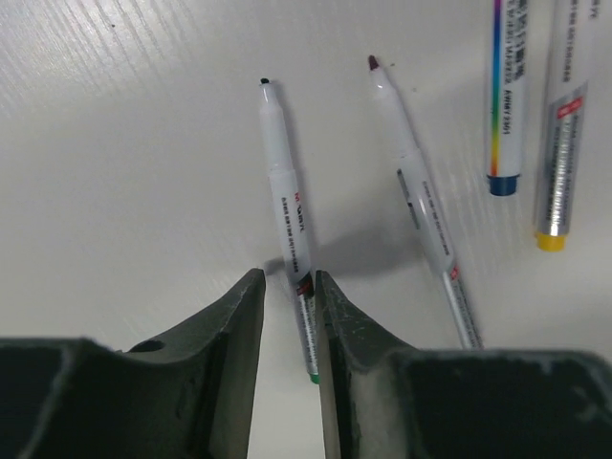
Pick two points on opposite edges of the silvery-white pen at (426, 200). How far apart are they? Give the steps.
Physical span: about 1.0 cm
Edges: (410, 207), (437, 197)
Span in the image = sqrt((437 - 410)^2 + (207 - 197)^2) = 29 px
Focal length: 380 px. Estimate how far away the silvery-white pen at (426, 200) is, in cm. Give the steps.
Depth = focal length * physical span / span in the image = 380 * 1.0 / 29 = 13.1 cm
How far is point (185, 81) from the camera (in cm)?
12.5
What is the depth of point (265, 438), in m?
0.199
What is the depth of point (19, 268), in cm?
16.1
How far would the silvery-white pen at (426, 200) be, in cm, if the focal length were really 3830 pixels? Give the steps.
Depth = focal length * physical span / span in the image = 3830 * 1.0 / 29 = 132.1 cm
